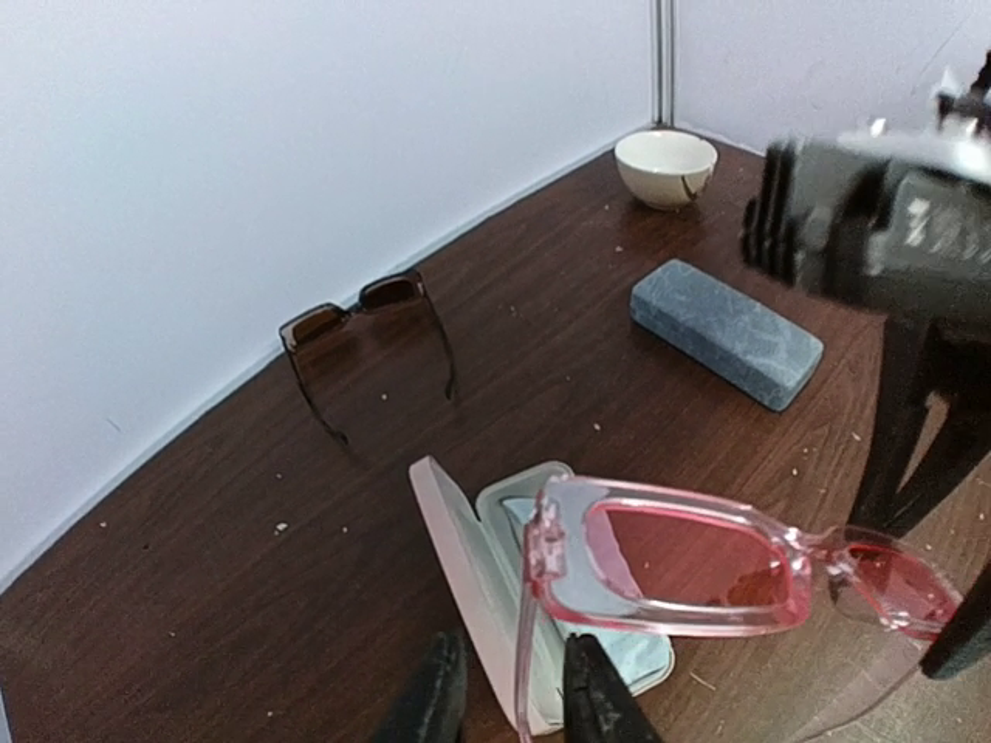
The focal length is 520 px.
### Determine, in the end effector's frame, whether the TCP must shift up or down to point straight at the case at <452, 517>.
down

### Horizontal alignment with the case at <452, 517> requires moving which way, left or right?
left

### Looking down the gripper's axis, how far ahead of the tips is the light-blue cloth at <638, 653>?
11.7 cm

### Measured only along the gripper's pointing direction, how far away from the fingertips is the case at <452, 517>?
15.3 cm

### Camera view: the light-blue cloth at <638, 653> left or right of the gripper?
right

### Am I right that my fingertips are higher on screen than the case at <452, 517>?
no

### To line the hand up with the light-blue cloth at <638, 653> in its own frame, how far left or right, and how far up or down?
right by 7.2 cm / down by 16.2 cm

